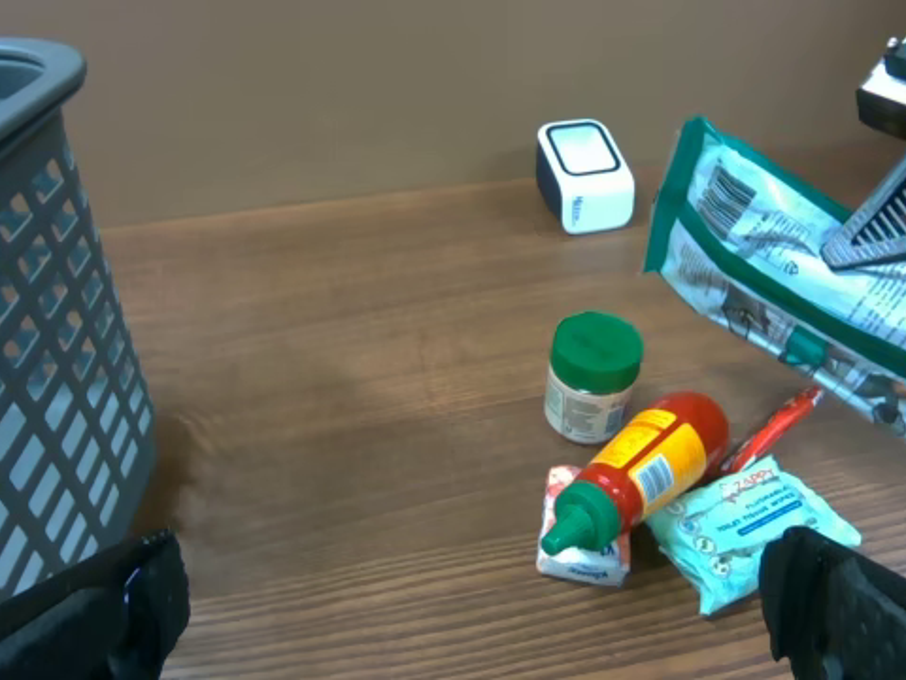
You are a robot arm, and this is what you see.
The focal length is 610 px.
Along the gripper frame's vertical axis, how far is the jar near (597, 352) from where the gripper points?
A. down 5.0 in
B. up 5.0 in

A

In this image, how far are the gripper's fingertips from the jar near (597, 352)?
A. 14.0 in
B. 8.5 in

A

